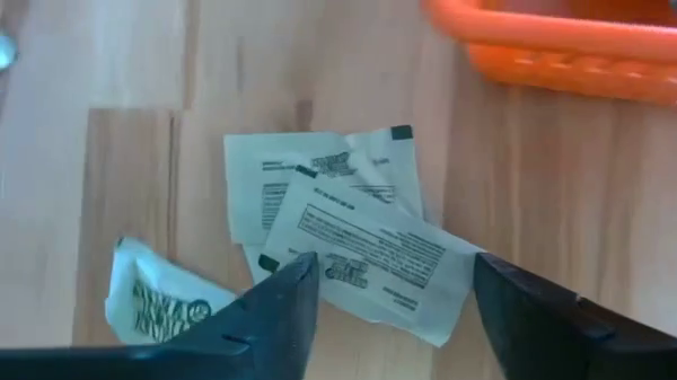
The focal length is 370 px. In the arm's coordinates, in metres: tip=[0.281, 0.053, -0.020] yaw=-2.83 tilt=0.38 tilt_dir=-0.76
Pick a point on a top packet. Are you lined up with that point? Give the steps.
Top packet: pixel (378, 265)
Where the gripper would land: (401, 266)
Gap right in the image ≈ -0.005 m
Gap up in the image ≈ 0.002 m
Image right, in the arm's axes = (cos(yaw), sin(yaw)) = (cos(-2.83), sin(-2.83)) = (-0.952, -0.307)
Image up, in the arm's axes = (-sin(yaw), cos(yaw)) = (0.307, -0.952)
Move = gap right × image right + gap up × image up = -0.005 × (-0.952, -0.307) + 0.002 × (0.307, -0.952) = (0.005, 0.000) m
Goal = tip + move = (0.281, 0.053) + (0.005, 0.000) = (0.286, 0.053) m
Distance to move = √(0.005² + 0.000²) = 0.005 m
Lined up (within 0.02 m)? 0.005 < 0.02, so yes
